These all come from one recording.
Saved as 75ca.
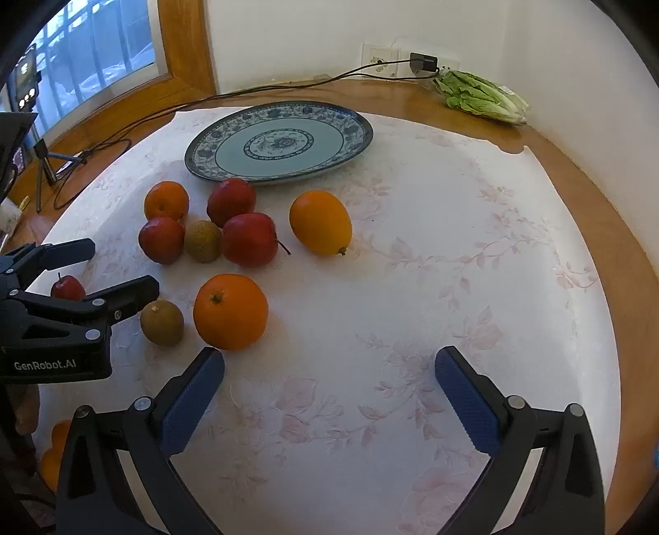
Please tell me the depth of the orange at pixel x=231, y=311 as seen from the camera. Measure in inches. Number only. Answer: 3.8
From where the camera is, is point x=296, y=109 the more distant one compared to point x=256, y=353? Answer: yes
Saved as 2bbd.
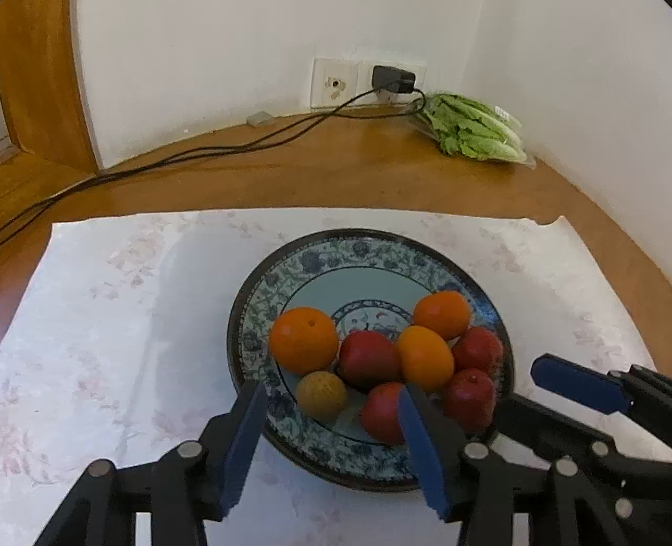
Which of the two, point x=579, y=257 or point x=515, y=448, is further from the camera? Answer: point x=579, y=257
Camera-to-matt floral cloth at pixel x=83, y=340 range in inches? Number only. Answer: 6.3
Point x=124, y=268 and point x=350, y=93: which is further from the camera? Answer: point x=350, y=93
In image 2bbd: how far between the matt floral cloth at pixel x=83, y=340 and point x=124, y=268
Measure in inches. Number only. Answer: 2.6
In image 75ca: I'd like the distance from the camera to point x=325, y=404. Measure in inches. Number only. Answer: 3.9
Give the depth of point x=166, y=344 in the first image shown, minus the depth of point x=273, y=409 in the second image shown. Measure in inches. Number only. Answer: -1.6
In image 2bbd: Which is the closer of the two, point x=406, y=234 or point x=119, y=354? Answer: point x=119, y=354
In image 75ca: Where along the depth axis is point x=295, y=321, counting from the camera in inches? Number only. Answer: 4.8
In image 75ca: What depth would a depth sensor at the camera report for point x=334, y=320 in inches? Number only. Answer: 4.8
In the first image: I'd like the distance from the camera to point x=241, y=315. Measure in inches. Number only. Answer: 3.9
